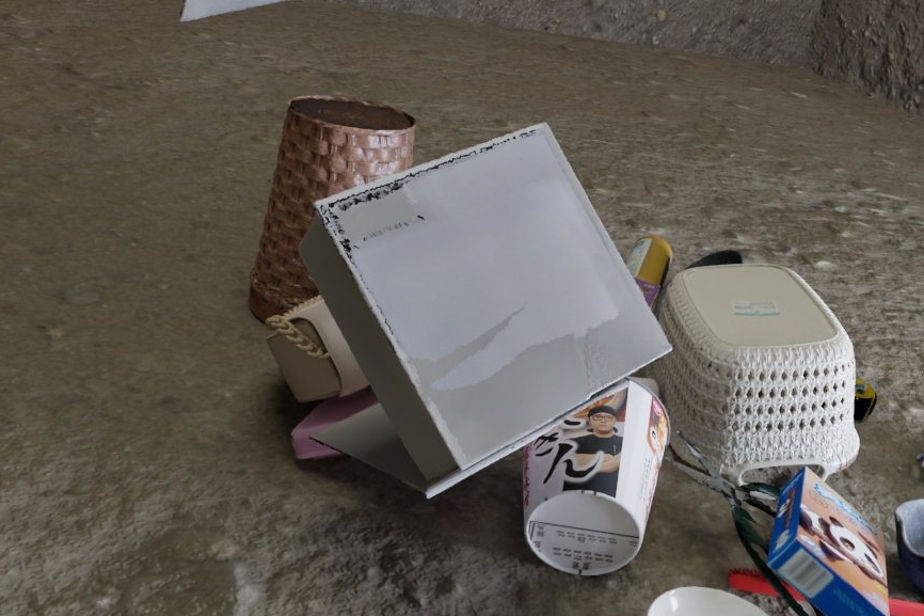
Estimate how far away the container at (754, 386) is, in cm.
95.2
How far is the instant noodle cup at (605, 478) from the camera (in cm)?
75.3
